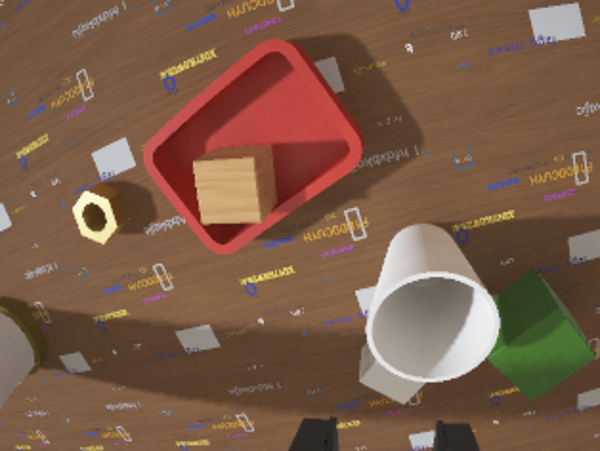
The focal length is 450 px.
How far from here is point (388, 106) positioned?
0.28 meters

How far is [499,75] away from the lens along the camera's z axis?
0.853ft

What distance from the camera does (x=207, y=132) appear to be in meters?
0.31

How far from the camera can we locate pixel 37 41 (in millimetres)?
309

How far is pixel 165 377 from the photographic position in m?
0.41

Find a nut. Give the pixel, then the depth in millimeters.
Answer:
(92, 216), 346 millimeters

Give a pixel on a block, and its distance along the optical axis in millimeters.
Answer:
(235, 184), 274 millimeters

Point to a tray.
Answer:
(258, 121)

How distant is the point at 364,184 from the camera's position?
0.30 metres

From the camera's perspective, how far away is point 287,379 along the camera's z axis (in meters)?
0.38

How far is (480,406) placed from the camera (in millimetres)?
358

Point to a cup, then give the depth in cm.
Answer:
[430,310], 29.4 cm

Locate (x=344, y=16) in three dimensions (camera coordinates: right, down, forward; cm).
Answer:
(2.4, -13.4, 26.7)

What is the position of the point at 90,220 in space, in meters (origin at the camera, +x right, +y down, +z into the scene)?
(-0.171, -0.006, 0.343)
